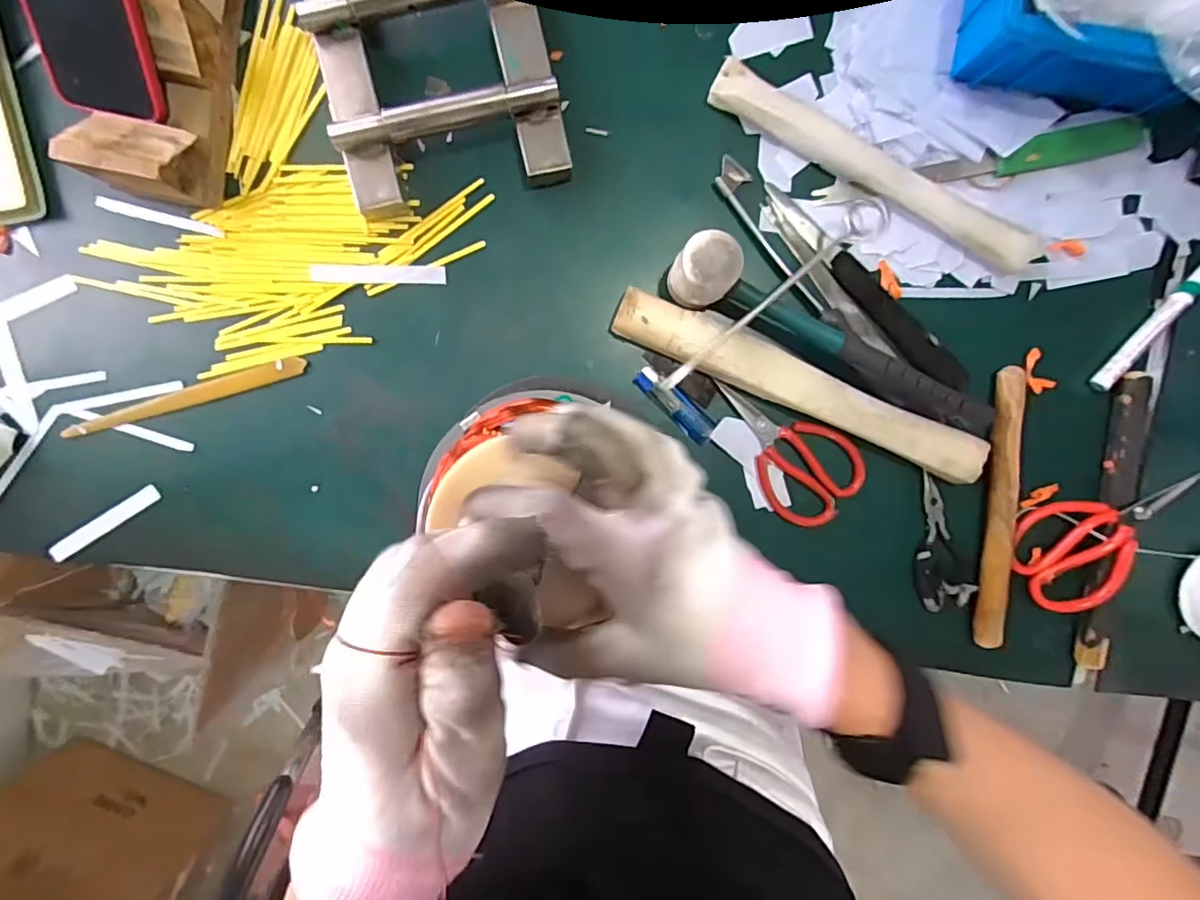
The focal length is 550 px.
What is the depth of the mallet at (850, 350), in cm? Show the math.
Edges: (724, 294), (990, 429)
Actual span across the view: about 24.4 cm
Span in the image = sqrt((990 - 724)^2 + (429 - 294)^2) = 298 px
Distance from the camera = focal length * actual span / span in the image = 550 * 24.4 / 298 = 45.0 cm
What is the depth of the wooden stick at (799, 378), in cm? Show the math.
Edges: (617, 304), (983, 465)
Actual span across the view: about 34.2 cm
Span in the image = sqrt((983 - 617)^2 + (465 - 304)^2) = 400 px
Distance from the camera = focal length * actual span / span in the image = 550 * 34.2 / 400 = 47.0 cm
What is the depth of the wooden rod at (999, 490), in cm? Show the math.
Edges: (1014, 366), (986, 649)
Actual span across the view: about 25.3 cm
Span in the image = sqrt((1014 - 986)^2 + (649 - 366)^2) = 284 px
Distance from the camera = focal length * actual span / span in the image = 550 * 25.3 / 284 = 49.0 cm
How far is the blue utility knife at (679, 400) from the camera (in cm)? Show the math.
Edges: (640, 370), (710, 437)
Actual span across the view: about 8.5 cm
Span in the image = sqrt((710 - 640)^2 + (437 - 370)^2) = 97 px
Distance from the camera = focal length * actual span / span in the image = 550 * 8.5 / 97 = 48.2 cm
